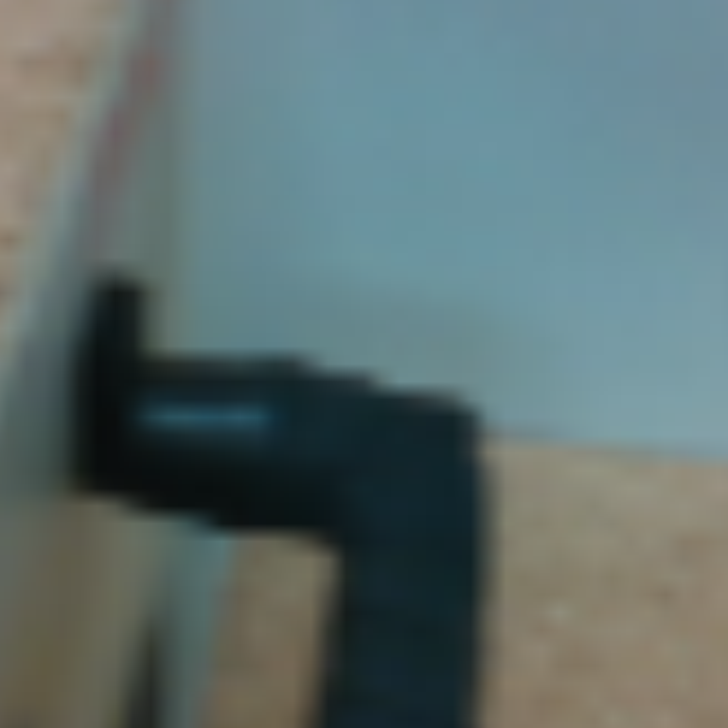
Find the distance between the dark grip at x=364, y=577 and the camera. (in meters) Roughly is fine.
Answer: 0.32 meters
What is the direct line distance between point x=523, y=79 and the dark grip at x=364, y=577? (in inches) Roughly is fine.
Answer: 8 inches
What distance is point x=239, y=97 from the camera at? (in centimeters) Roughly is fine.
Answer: 49 centimeters
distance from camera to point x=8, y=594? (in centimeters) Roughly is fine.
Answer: 30 centimeters
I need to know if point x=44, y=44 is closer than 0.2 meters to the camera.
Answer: no
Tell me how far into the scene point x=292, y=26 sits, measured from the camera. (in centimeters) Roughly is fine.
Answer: 48 centimeters
